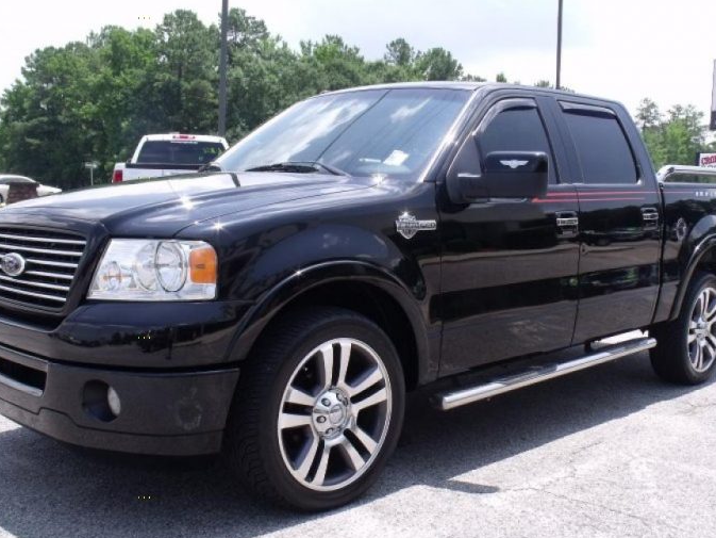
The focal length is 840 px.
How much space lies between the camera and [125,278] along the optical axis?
3092mm

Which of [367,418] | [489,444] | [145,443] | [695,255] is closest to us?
[145,443]

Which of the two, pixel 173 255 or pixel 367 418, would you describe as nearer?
pixel 173 255

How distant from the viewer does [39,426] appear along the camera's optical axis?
3.21 m

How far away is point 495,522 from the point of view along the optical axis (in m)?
3.42

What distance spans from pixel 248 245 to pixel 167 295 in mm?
358

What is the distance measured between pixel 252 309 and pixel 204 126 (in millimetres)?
59832

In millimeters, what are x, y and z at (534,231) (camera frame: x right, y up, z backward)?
(922, 194, -4375)

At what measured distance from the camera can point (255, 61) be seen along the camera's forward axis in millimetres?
60520

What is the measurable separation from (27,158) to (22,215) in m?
82.7

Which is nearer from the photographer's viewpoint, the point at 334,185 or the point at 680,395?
the point at 334,185

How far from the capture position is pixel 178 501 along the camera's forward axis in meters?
3.53

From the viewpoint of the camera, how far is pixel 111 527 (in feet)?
10.6

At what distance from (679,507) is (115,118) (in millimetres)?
73816

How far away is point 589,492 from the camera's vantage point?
3802mm

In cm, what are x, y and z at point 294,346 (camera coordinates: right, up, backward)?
(-25, -30, -324)

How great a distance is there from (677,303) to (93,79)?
74690 millimetres

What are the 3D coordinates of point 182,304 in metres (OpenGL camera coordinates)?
(-0.64, -0.13, -3.04)

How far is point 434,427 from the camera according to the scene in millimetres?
4786

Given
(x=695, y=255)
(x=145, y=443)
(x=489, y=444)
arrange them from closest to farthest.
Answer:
(x=145, y=443)
(x=489, y=444)
(x=695, y=255)

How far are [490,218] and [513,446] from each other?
1.26 metres

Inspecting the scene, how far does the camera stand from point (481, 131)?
428 cm

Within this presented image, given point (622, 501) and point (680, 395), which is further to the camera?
point (680, 395)
